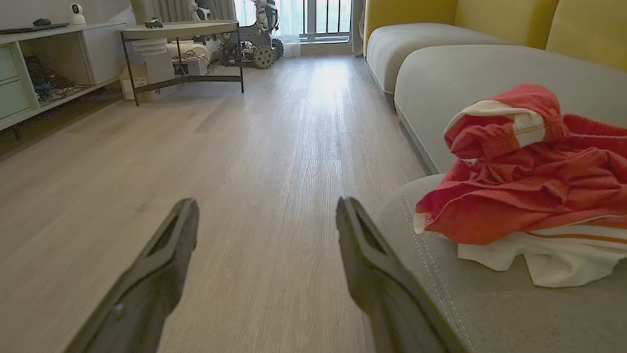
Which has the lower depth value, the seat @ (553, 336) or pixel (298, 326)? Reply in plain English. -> The seat @ (553, 336), I think.
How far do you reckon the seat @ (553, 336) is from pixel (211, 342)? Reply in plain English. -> ~57.9 centimetres
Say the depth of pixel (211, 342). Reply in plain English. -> The depth is 68.0 centimetres.
